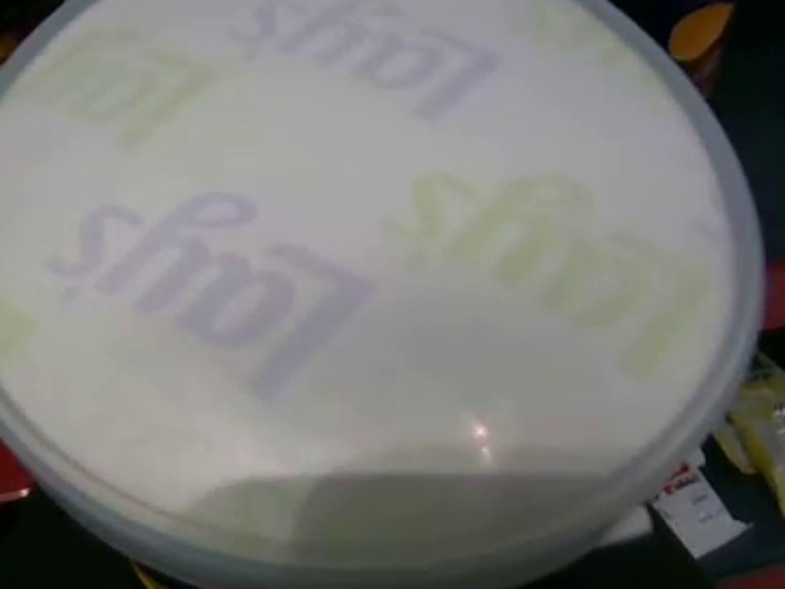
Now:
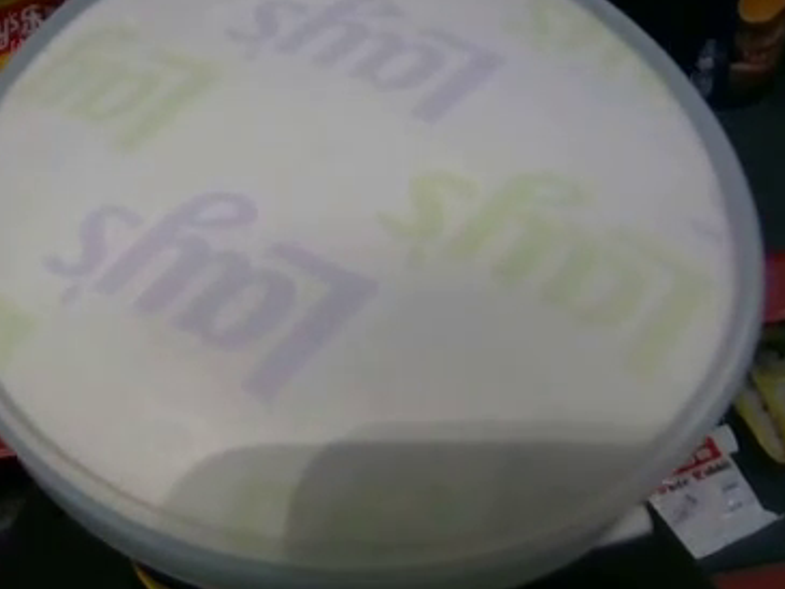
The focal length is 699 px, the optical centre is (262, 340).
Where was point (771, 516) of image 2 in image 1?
[740, 526]
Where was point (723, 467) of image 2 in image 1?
[692, 480]
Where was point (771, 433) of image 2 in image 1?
[735, 444]
